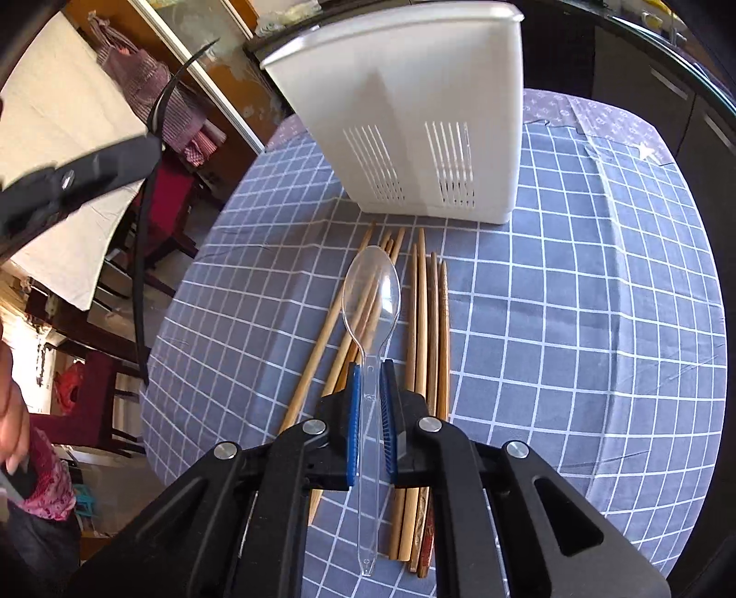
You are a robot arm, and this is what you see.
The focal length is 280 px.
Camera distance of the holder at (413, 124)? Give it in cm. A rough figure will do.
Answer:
roughly 14 cm
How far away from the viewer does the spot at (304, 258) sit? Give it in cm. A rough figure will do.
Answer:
roughly 26 cm
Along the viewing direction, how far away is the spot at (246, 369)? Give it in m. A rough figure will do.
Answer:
roughly 0.24 m
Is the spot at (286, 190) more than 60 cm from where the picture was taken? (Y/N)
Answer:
N
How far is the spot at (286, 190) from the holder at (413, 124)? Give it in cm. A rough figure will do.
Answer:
roughly 22 cm
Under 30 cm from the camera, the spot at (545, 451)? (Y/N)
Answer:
Y
